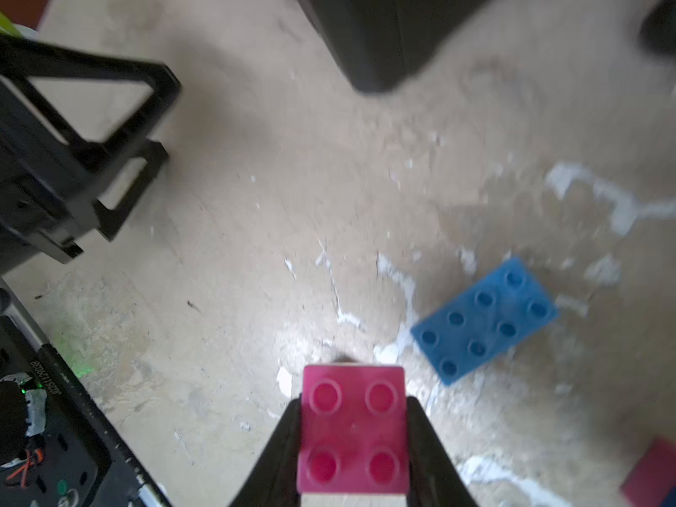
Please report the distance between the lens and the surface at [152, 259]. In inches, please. 9.6in
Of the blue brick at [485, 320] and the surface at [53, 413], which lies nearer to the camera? The blue brick at [485, 320]
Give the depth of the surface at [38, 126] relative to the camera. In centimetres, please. 11.6cm
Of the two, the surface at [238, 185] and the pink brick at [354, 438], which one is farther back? The surface at [238, 185]
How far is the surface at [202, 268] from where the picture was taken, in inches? 8.9in
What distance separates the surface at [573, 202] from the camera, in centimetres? 14.5cm
